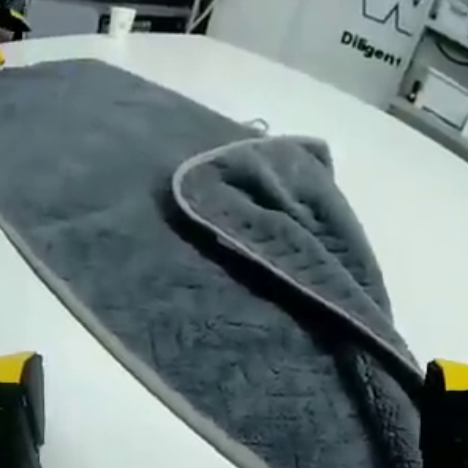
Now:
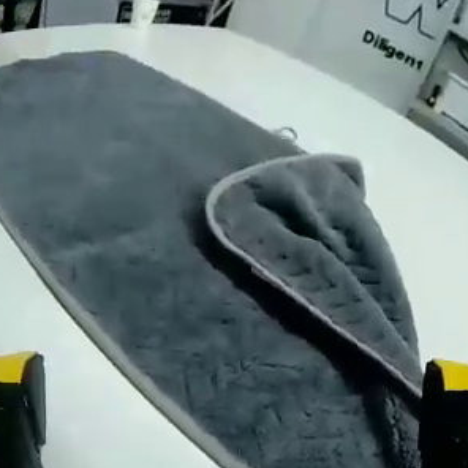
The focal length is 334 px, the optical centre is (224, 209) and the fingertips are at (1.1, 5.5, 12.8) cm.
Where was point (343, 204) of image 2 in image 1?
[309, 181]
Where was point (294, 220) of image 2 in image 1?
[261, 196]
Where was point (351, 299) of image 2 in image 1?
[316, 262]
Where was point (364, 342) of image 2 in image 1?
[330, 300]
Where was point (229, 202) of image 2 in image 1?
[195, 181]
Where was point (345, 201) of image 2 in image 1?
[310, 178]
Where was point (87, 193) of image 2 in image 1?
[64, 180]
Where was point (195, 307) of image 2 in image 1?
[162, 274]
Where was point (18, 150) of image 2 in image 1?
[1, 146]
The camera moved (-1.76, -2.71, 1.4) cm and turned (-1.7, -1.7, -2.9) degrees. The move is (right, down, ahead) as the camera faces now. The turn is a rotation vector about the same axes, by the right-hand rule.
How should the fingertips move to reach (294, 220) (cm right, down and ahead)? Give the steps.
In image 1: (261, 196)
Lens distortion: small
With the camera's turn undone = (261, 196) rotated by (1.7, 1.7, 2.9) degrees = (272, 188)
Parallax in y = 188 - 220 = -32 px
Pixels from centre = 188 - 209 = -21 px
Depth = (focal length * move down - pixels from centre * move ahead) / parallax = (334 * (-2.71) - (-21) * 1.4) / (-32) = (-905.14 - (-29.4)) / (-32) = -875.74 / (-32) = 27.4 cm
Right of the camera ≈ 5.9 cm
Down from the camera ≈ 0.9 cm
Offset = (right, down, depth) - fingertips = (5.9, 0.9, 27.4) - (1.1, 5.5, 12.8) = (4.8, -4.6, 14.6) cm
Between the fingers? no
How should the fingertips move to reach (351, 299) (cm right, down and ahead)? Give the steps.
In image 1: (316, 262)
Lens distortion: too large to triangulate
Depth by eye ≈ 20.7 cm
Right of the camera ≈ 8.5 cm
Down from the camera ≈ 6.0 cm
Offset = (right, down, depth) - fingertips = (8.5, 6.0, 20.7) - (1.1, 5.5, 12.8) = (7.4, 0.5, 7.9) cm
Between the fingers? no
